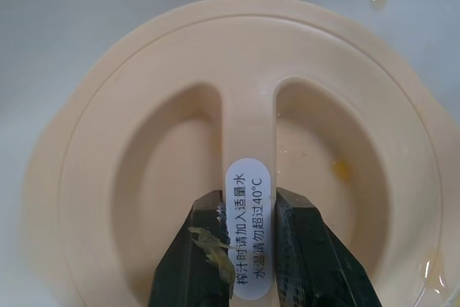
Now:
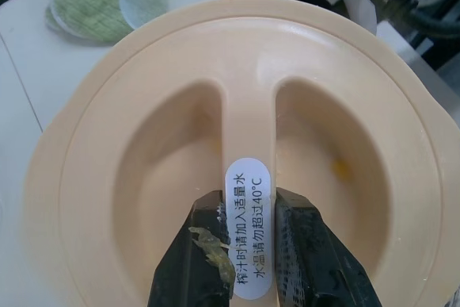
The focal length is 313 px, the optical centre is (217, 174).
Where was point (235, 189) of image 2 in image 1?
moved
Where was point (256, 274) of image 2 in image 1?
moved
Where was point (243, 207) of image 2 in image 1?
moved
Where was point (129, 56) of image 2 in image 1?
moved
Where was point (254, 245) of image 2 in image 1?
moved
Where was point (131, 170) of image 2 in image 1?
moved
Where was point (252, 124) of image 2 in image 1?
moved
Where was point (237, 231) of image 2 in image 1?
moved
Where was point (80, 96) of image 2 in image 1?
moved
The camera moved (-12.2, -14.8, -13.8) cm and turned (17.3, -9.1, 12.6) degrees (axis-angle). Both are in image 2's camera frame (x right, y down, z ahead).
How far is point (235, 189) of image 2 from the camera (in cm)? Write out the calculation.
Same point in image 1: it moved, so can't triangulate
Estimated depth ~ 9.5 cm
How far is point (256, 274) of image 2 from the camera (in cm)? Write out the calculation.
Same point in image 1: it moved, so can't triangulate
Estimated depth ~ 9.5 cm
